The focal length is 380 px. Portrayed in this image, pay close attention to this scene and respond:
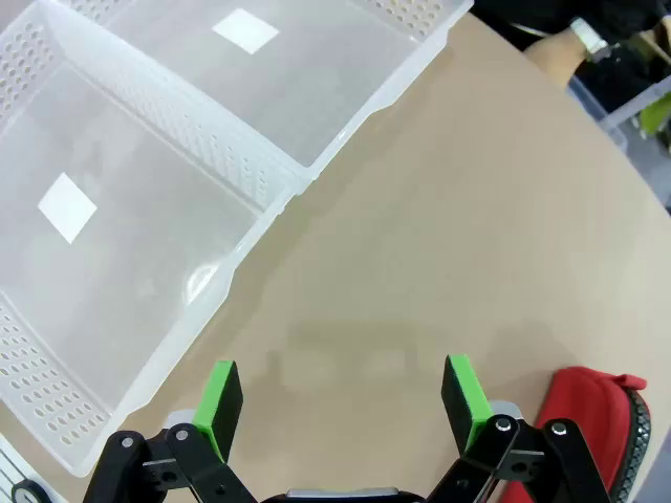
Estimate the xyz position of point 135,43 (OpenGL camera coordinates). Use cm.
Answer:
(-17.8, 19.2, -26.8)

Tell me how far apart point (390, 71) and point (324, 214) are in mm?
141

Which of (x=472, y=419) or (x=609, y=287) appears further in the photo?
(x=609, y=287)

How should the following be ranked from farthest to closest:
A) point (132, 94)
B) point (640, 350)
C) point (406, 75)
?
point (640, 350), point (132, 94), point (406, 75)

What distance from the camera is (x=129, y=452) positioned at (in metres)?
0.082

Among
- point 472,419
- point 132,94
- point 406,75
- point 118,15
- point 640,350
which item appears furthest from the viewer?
point 640,350

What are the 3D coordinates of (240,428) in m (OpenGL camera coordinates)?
(-0.066, -0.118, -0.242)

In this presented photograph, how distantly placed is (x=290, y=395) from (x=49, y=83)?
344mm

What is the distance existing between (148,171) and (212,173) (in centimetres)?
5.1

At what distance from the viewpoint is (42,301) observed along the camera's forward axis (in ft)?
0.750

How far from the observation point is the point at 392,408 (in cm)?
26.0

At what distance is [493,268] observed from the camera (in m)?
0.287

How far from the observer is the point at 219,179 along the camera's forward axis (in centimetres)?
26.0

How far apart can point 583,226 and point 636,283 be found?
0.101 m

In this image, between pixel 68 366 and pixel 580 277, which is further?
pixel 580 277

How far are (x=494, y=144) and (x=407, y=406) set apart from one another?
0.753 ft

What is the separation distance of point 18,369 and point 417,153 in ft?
1.099

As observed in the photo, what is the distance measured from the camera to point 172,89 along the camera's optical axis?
198mm

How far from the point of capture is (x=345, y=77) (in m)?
0.289

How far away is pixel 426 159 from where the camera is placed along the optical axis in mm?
291

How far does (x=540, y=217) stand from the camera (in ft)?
0.988

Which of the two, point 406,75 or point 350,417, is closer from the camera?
point 406,75

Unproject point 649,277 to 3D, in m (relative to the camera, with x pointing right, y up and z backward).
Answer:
(0.347, -0.020, -0.319)
